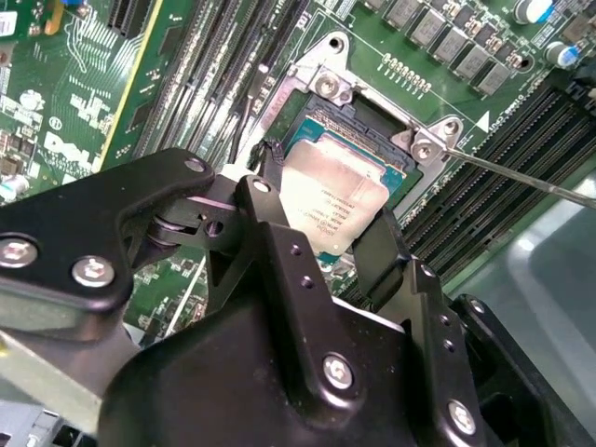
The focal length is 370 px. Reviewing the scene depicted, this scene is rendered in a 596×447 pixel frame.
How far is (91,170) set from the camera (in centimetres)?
16.6

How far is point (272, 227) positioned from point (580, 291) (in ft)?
0.42

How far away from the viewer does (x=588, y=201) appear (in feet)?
0.30

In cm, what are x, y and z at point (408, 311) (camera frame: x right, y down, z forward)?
(3.0, 2.5, 10.0)

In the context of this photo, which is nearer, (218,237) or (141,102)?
(218,237)

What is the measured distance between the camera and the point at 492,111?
14.4 centimetres

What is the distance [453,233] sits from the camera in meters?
0.17

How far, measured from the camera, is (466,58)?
129 millimetres

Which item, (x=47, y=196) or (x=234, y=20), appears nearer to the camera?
(x=47, y=196)

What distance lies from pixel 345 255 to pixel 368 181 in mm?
52

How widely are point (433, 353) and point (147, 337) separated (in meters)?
0.18

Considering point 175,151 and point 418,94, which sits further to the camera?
point 418,94

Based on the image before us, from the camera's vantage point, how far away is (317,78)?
0.444 ft

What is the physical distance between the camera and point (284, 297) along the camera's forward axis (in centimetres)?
7.1

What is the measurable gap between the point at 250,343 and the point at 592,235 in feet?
0.50

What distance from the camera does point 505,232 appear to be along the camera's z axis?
171mm

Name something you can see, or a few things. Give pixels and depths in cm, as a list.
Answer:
- motherboard socket [360,128]: 14.7 cm

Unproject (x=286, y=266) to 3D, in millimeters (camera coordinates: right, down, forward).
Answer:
(-2, 10, 78)
